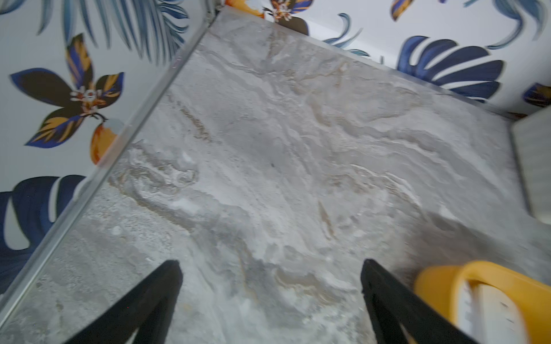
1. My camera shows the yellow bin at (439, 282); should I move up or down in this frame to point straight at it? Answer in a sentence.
That's a move down.
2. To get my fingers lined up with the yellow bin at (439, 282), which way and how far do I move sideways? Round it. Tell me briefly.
18 centimetres right, roughly.
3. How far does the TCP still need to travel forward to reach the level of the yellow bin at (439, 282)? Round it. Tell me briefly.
Looks like 7 centimetres.
